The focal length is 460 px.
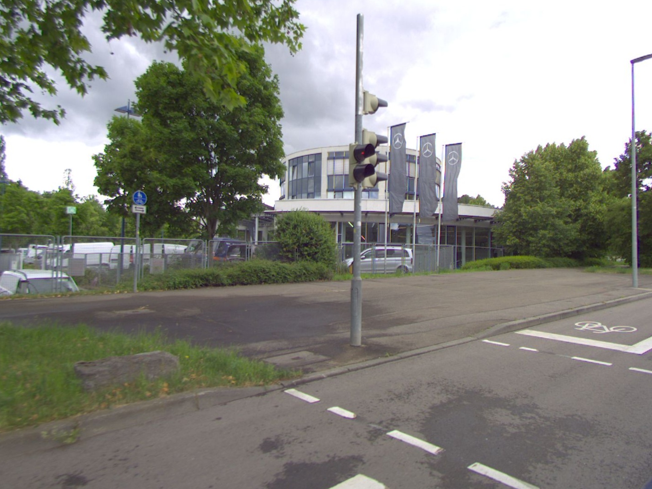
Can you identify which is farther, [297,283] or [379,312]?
[297,283]

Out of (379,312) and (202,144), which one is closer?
(379,312)

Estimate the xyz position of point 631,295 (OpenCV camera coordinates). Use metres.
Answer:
(8.65, 1.39, 13.34)

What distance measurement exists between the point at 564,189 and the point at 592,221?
428 cm

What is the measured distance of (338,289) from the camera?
14791 millimetres

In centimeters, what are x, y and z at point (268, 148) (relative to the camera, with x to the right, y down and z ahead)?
(-223, -352, 1735)

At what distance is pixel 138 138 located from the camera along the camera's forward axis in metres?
17.5

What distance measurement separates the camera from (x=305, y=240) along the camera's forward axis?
63.3ft

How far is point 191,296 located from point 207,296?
1.46 ft

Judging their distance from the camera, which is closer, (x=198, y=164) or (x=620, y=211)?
(x=198, y=164)

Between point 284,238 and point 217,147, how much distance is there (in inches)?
175

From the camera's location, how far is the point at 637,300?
43.6ft

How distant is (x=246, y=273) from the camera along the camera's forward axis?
16.3m

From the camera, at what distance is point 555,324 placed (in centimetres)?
894

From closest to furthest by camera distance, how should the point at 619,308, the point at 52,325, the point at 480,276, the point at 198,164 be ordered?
1. the point at 52,325
2. the point at 619,308
3. the point at 198,164
4. the point at 480,276

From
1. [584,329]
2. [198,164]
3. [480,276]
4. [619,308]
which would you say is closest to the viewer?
[584,329]

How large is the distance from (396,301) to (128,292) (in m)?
7.54

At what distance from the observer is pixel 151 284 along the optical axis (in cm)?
1393

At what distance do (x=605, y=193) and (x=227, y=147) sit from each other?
118ft

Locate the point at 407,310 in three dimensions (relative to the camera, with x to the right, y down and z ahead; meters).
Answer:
(1.74, 1.36, 9.94)

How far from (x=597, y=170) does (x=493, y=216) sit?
30.4 feet

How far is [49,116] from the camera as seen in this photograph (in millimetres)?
7516

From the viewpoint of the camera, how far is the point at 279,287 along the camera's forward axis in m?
14.9
